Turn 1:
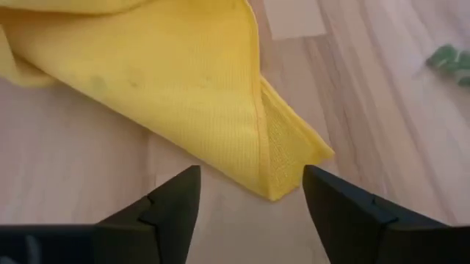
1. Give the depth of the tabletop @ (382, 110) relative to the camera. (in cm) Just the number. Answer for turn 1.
15.6
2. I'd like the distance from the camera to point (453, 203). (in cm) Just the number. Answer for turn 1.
13.1
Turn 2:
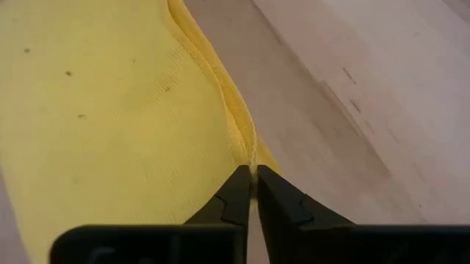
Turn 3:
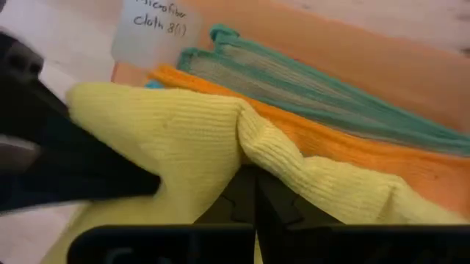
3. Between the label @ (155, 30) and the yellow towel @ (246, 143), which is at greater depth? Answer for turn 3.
label
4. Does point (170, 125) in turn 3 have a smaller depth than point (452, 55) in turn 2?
Yes
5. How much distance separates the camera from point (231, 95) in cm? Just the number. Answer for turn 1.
15.2
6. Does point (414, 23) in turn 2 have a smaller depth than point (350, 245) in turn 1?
No
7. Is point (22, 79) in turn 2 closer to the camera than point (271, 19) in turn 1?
Yes
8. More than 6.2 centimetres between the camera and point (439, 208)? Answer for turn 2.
Yes
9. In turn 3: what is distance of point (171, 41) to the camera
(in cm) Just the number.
17.0
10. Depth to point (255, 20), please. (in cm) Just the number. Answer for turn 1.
18.0
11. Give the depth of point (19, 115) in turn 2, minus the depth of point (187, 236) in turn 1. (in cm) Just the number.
6.1
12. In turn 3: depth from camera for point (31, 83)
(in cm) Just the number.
9.8
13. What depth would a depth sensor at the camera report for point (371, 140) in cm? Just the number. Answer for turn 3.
13.3
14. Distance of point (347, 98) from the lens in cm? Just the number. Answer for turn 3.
13.6
